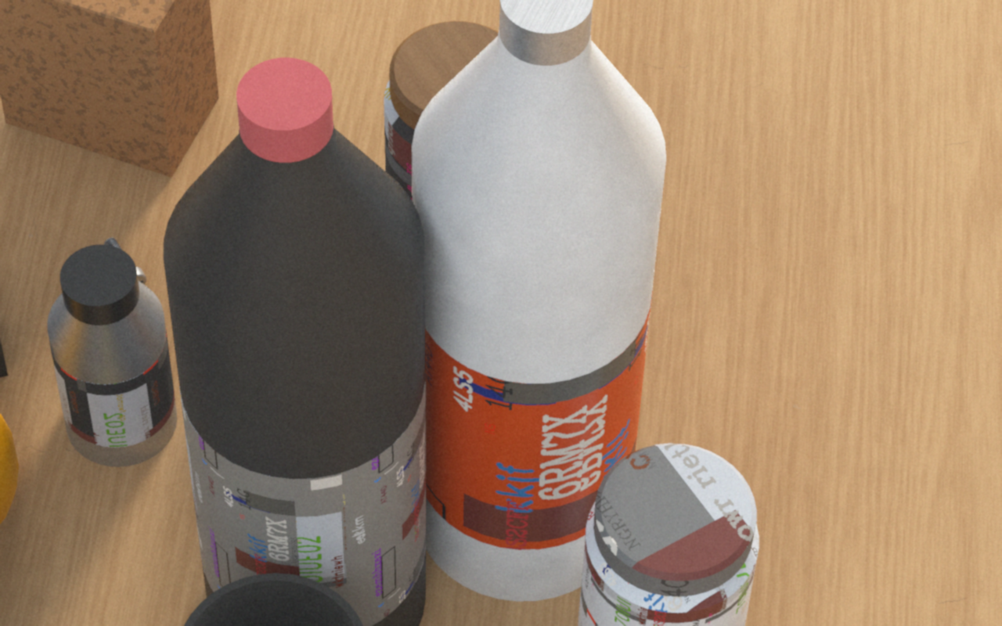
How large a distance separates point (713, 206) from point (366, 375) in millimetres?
347

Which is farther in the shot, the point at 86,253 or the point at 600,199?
the point at 86,253

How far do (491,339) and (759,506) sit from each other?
0.216m

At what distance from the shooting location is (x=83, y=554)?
45.42 inches

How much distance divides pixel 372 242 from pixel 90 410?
0.846 ft

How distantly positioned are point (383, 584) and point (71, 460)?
0.578 feet

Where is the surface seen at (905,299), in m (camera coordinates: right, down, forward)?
(0.176, -0.006, 1.237)

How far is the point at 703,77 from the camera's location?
51.55 inches

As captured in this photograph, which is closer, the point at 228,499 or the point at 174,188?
the point at 228,499

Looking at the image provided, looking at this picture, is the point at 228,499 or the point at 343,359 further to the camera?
the point at 228,499

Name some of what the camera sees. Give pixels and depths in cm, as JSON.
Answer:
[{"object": "bottle", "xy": [111, 359], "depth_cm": 111.9}]

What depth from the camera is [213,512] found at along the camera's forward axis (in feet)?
3.412

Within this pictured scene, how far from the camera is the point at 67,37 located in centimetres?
121.5

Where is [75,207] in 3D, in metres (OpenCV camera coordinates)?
(-0.188, -0.047, 1.258)

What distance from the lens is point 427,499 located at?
112.6 centimetres

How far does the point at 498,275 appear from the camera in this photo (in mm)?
970

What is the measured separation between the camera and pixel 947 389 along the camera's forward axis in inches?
47.62

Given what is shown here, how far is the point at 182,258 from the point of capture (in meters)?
0.940
